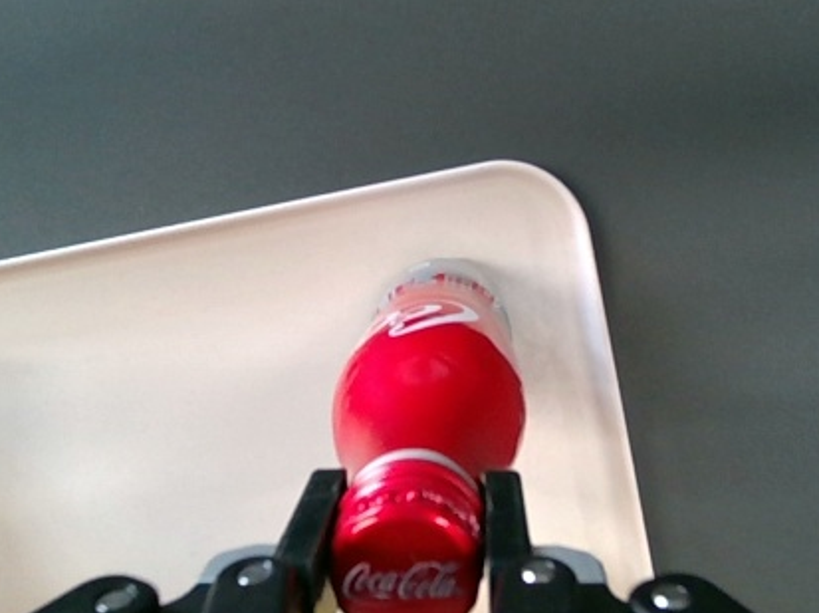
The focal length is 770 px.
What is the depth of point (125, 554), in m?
0.320
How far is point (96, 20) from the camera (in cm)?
31.4
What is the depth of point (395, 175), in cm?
30.9
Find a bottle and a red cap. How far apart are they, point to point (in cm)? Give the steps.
Bottle: pixel (429, 397), depth ≈ 16.5 cm
Red cap: pixel (407, 566), depth ≈ 12.3 cm
Gap in the image plane ≈ 1.9 cm
Depth gap = 16.5 - 12.3 = 4.2 cm
Distance = √(gap in the image plane² + depth gap²) = √(1.9² + 4.2²) = 4.6 cm
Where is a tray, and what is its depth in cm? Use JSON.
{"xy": [112, 403], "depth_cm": 31.9}
